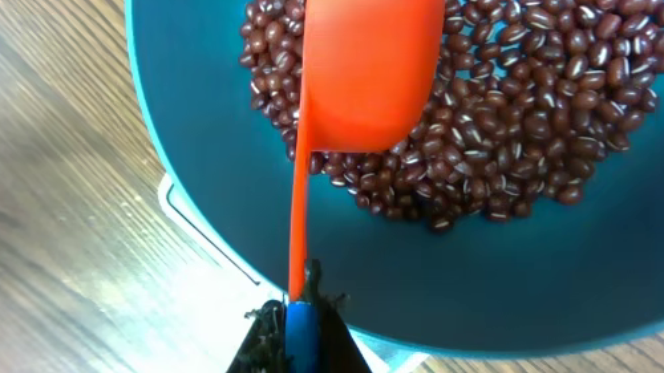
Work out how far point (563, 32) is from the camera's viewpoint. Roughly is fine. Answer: 135 mm
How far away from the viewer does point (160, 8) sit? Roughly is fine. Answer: 119 mm
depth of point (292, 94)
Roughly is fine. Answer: 147 mm
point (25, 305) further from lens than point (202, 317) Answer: yes
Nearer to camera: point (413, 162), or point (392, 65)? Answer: point (392, 65)
